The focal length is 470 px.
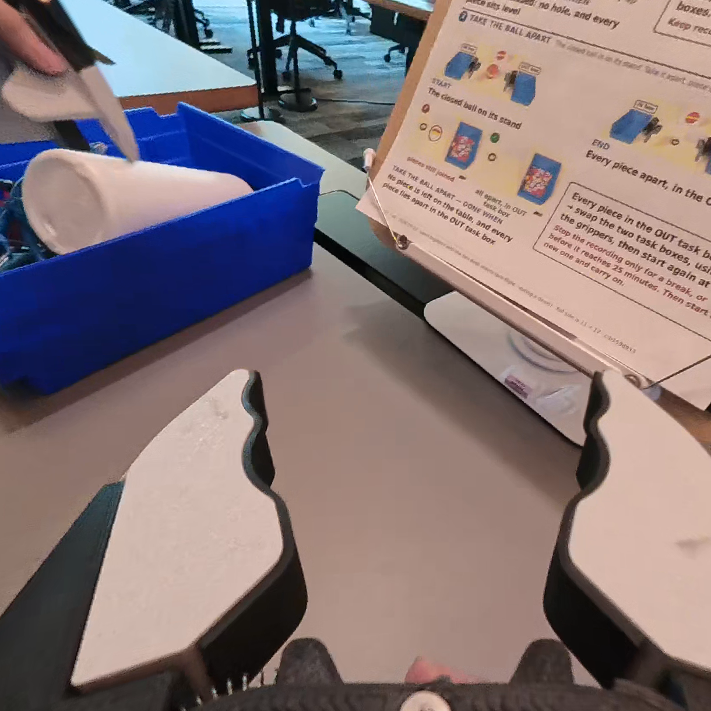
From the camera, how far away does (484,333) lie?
445 millimetres

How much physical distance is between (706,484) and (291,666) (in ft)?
0.248

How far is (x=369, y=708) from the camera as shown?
1.89 inches

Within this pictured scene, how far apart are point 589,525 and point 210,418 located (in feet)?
0.261

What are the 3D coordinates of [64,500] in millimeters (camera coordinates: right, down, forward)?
(-173, 92, 313)

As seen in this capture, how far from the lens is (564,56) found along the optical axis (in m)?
0.292

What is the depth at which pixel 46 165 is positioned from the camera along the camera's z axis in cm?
34.4

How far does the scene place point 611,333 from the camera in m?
0.264

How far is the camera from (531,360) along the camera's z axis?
41.4 cm

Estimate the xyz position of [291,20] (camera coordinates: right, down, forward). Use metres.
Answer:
(-0.336, -2.025, 3.171)

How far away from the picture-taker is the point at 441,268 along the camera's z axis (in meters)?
0.334

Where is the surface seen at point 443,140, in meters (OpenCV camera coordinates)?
(0.068, -0.152, 0.347)

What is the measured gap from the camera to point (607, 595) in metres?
0.059

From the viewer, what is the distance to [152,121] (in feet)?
1.785
